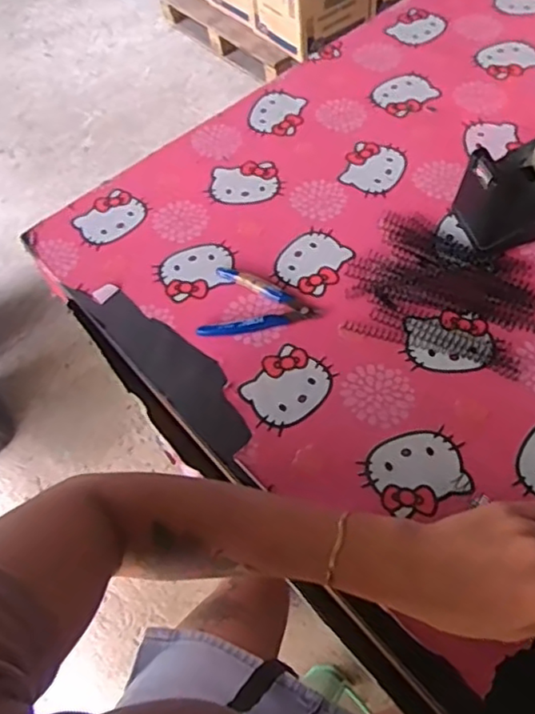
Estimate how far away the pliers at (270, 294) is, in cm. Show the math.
Edges: (196, 333), (317, 313)
True span across the line of sight: about 12.3 cm
Apparent span = sqrt((317 - 196)^2 + (333 - 313)^2) = 123 px
Focal length: about 620 px
Distance from the camera = focal length * true span / apparent span = 620 * 12.3 / 123 = 62.0 cm
